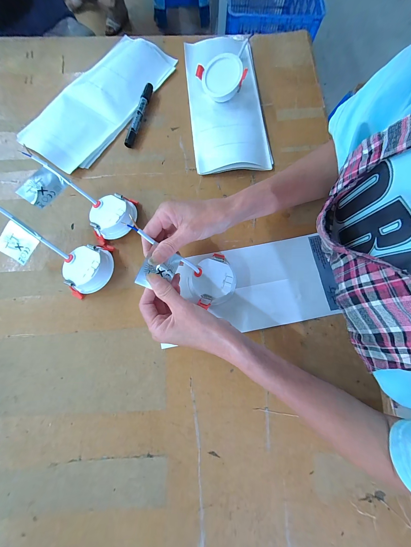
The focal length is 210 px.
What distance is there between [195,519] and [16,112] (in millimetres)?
704

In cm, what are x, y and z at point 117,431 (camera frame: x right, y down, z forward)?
(-11.6, 20.9, 27.8)

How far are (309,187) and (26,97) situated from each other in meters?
0.544

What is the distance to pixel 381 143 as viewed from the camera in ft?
0.625

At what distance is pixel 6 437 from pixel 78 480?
110mm

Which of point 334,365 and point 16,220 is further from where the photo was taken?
point 334,365

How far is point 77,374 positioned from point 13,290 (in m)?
0.162

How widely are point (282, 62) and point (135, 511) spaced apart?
0.785 metres

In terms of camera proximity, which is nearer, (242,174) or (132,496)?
(132,496)

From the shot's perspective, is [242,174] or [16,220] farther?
[242,174]

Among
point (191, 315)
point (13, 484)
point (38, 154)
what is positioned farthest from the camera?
point (38, 154)

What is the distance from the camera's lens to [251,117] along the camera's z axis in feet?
1.256

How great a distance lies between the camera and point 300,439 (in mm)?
278

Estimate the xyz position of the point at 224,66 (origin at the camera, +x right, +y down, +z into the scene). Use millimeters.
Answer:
(33, -364, 369)

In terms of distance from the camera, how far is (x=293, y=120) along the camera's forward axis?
400 millimetres

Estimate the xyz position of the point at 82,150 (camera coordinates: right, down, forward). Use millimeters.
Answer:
(-217, -217, 369)

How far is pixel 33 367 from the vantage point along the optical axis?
29.3cm

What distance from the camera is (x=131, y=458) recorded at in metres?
0.270

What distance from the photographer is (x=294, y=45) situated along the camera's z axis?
43.4cm

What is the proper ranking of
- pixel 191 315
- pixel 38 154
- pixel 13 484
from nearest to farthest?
1. pixel 191 315
2. pixel 13 484
3. pixel 38 154

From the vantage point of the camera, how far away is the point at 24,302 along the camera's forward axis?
12.26 inches

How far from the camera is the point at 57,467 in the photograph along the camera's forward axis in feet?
0.877

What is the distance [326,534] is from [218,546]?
0.133m
